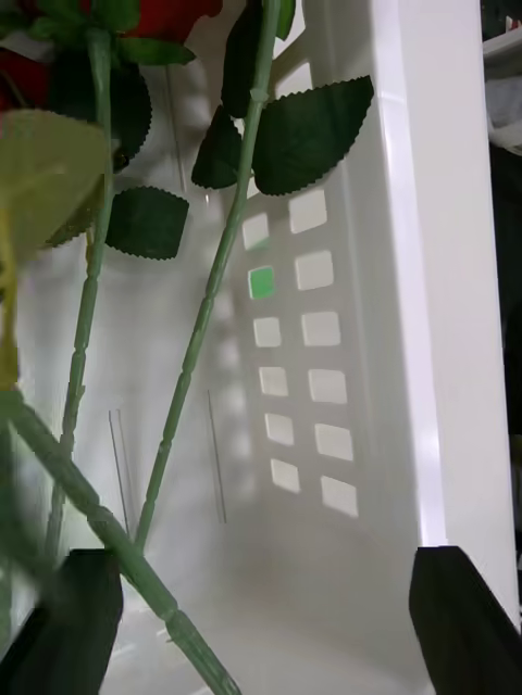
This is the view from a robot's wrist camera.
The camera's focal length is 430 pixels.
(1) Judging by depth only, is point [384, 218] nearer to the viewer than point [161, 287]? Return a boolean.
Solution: true
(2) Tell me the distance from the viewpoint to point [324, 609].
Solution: 7.9in
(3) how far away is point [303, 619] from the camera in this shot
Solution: 8.0in
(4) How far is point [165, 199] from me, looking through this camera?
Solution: 7.6in
